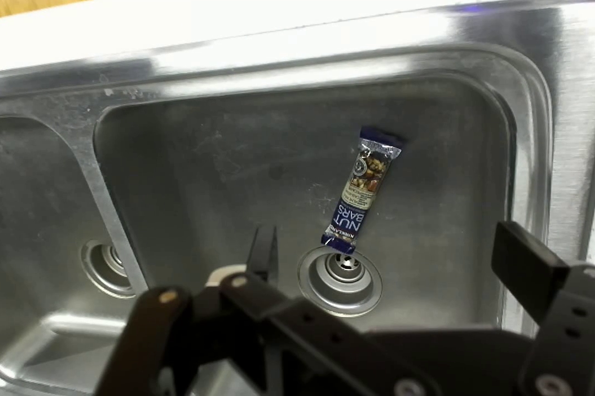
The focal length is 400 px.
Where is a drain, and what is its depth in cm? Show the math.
Location: (339, 276)
Endpoints: (298, 274), (381, 290)
Size in the image = √((381 − 298)² + (290 − 274)²) = 85 px
Actual size ≈ 11.3 cm
Depth = focal length × actual size / size in the image = 400 × 11.3 / 85 = 53.2 cm
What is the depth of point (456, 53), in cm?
25.2
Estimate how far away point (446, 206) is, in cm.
43.3
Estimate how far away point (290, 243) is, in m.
0.524
